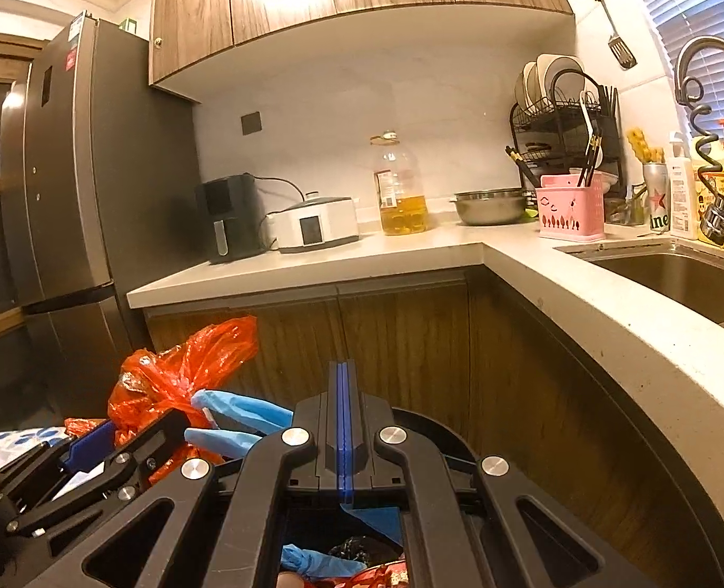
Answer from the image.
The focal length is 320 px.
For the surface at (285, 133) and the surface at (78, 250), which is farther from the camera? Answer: The surface at (285, 133).
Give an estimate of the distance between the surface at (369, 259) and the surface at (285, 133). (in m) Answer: About 0.814 metres.
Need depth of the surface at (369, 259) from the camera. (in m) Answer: About 0.703 metres.
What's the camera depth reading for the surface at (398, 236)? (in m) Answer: About 0.953 metres.
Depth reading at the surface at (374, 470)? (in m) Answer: About 0.073 metres.
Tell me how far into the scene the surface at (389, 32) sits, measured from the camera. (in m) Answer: About 0.876 metres.
